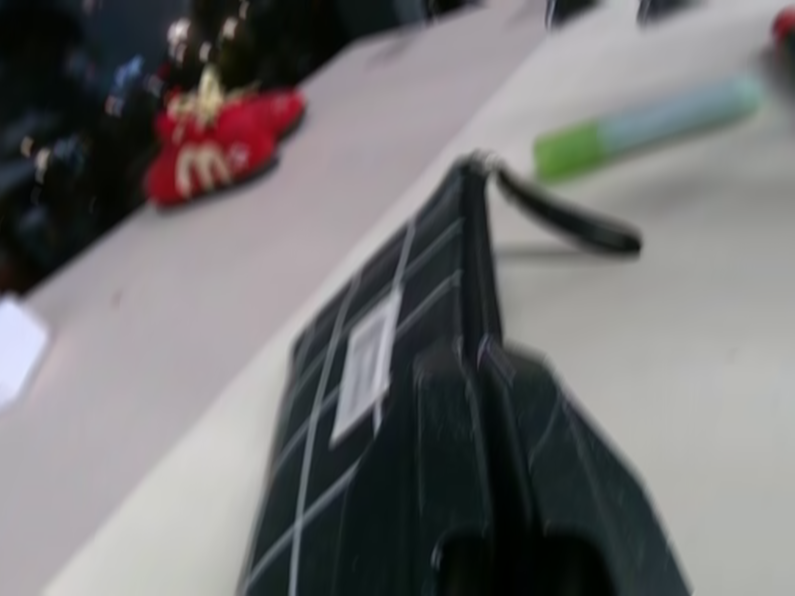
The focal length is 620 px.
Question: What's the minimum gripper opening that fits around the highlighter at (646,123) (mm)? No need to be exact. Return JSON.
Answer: {"estimate_mm": 22}

